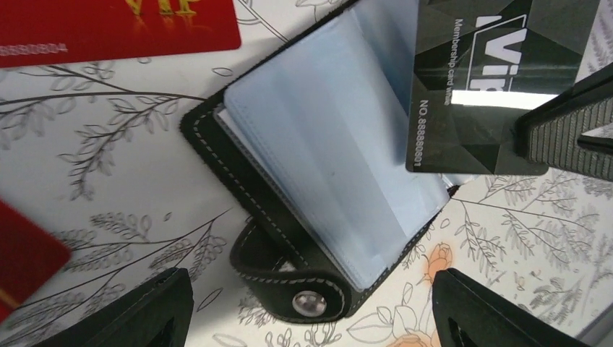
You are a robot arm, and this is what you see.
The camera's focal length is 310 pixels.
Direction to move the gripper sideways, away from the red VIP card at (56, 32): right.
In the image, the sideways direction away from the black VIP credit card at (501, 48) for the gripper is left.
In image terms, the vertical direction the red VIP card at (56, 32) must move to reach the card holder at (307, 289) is down.
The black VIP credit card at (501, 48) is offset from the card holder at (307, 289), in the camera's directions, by 0.066 meters right, 0.075 meters up and 0.018 meters forward.
